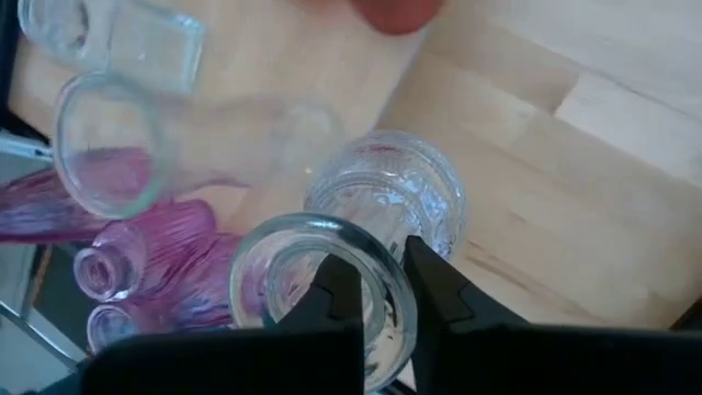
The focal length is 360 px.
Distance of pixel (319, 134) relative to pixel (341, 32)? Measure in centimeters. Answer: 6.7 cm
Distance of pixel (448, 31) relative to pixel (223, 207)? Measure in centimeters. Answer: 26.3 cm
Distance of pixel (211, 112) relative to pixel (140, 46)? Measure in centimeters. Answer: 7.7 cm
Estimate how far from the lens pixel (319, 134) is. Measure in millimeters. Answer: 246 mm
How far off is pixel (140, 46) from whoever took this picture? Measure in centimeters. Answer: 27.3 cm
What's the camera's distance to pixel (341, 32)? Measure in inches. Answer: 9.1 in
